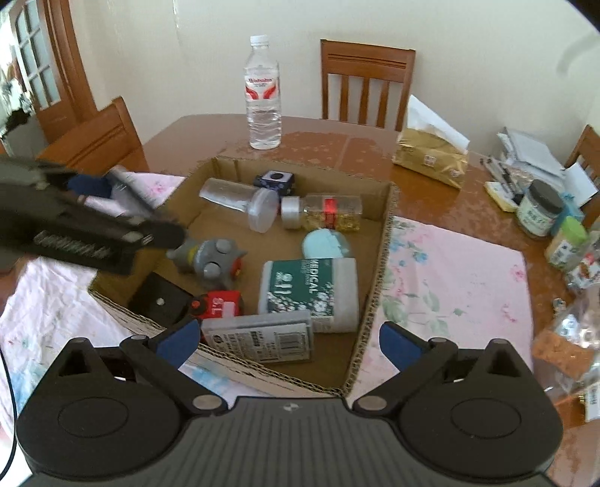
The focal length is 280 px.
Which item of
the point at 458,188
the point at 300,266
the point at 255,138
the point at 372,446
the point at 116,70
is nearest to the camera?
the point at 372,446

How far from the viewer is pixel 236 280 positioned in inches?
11.89

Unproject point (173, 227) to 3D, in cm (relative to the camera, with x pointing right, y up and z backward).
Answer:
(-7.3, 1.8, -16.3)

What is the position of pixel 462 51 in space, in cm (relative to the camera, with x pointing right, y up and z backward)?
(69.8, 83.9, -73.5)

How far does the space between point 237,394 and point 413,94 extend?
125.2cm

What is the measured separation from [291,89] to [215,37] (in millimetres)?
480

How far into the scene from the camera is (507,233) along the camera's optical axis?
1.136ft

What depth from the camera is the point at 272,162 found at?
34.9 cm

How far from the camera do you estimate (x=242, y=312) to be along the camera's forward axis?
9.95 inches

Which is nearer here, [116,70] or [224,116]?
[224,116]

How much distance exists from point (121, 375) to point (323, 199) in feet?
0.91

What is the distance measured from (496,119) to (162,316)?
55.13 inches

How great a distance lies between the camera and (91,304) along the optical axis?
296mm

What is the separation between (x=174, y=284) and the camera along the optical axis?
0.943 ft

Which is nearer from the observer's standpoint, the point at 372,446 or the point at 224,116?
the point at 372,446

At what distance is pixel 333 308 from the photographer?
0.22m

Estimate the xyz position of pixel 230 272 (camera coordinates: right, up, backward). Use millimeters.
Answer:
(-61, -16, -277)

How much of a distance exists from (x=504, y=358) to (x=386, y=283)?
0.24 m

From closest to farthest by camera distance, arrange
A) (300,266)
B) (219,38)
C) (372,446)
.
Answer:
(372,446)
(300,266)
(219,38)

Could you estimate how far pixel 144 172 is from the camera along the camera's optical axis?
500 mm

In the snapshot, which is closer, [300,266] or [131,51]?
[300,266]

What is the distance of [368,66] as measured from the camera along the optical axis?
905 millimetres

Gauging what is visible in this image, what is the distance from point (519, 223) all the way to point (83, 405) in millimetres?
539
